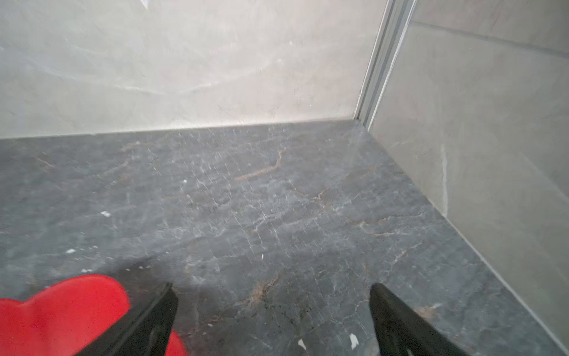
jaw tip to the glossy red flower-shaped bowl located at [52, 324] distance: 18 centimeters
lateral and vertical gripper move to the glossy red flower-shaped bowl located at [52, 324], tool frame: 16 centimeters to the left, 7 centimeters down
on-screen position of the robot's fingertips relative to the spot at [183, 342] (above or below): above
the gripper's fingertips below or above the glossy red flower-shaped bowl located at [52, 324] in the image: above
